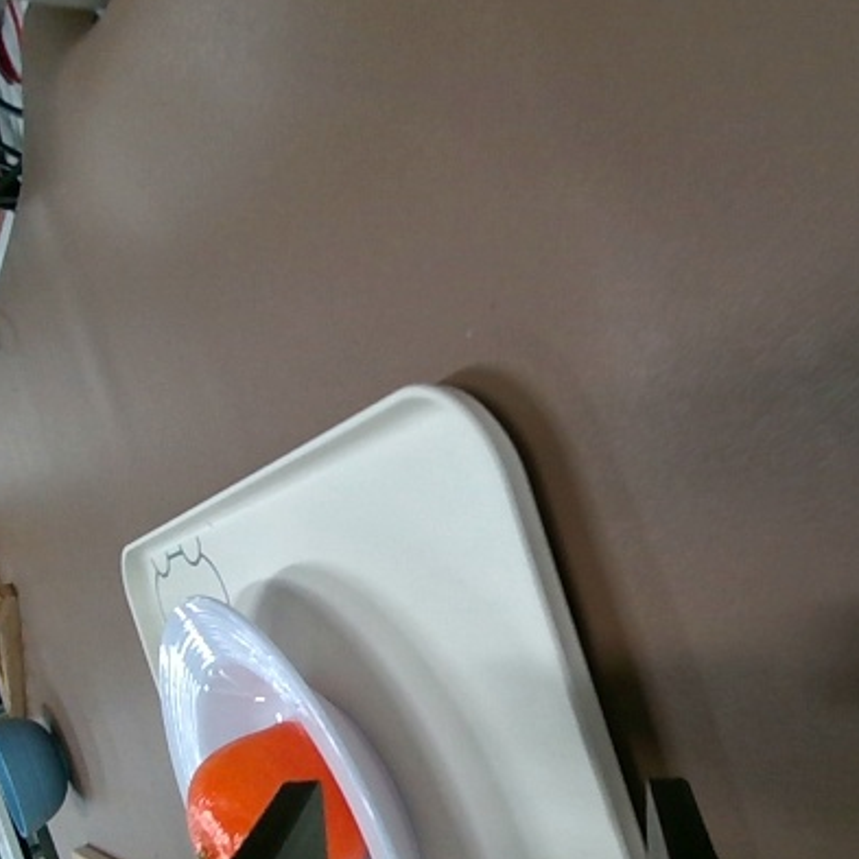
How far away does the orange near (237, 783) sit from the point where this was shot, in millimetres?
317 millimetres
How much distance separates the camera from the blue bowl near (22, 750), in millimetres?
897 millimetres
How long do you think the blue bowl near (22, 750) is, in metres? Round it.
0.11 metres
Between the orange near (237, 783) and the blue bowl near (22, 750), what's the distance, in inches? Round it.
29 inches
